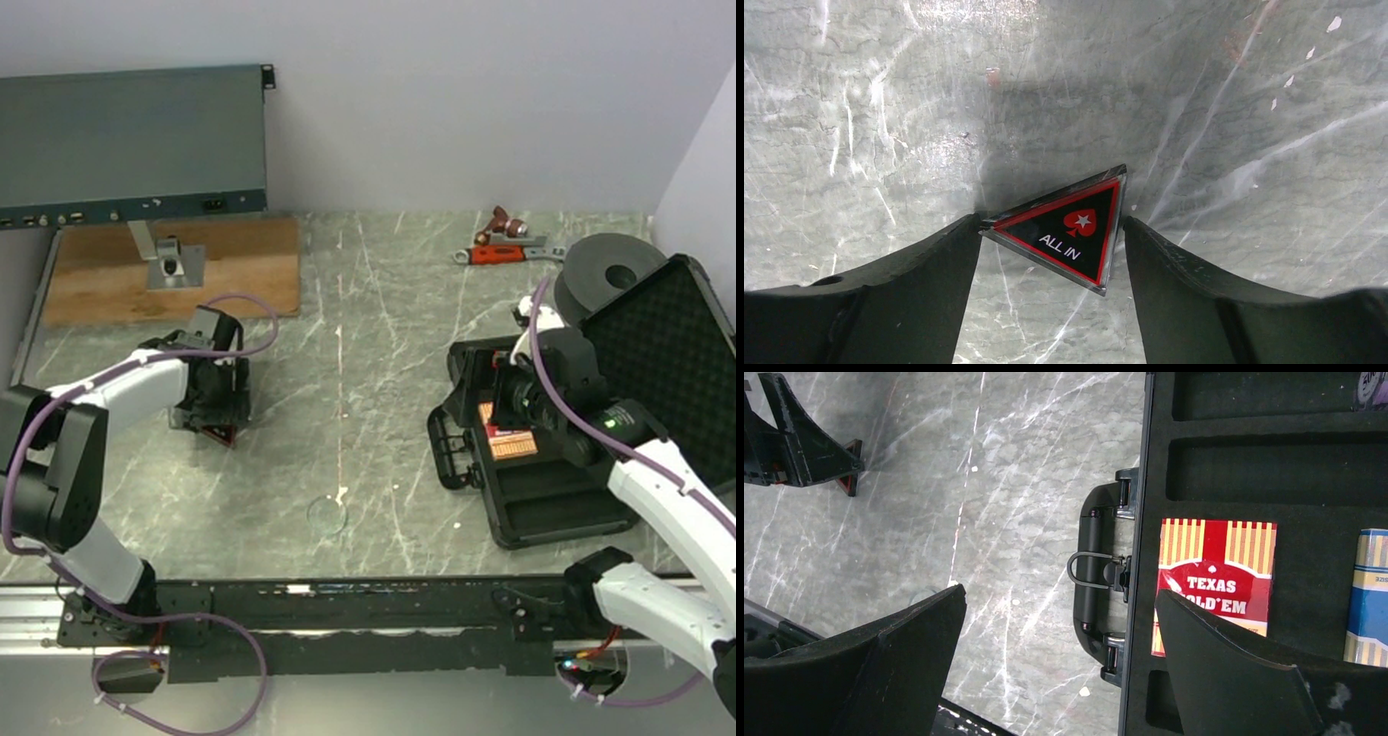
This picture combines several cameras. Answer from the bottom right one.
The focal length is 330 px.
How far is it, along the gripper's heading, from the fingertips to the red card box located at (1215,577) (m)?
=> 0.037 m.
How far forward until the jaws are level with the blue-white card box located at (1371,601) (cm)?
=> 1.1 cm.
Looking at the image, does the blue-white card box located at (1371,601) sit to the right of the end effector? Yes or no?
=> Yes.
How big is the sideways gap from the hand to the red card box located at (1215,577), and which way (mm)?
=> Right by 93 mm.
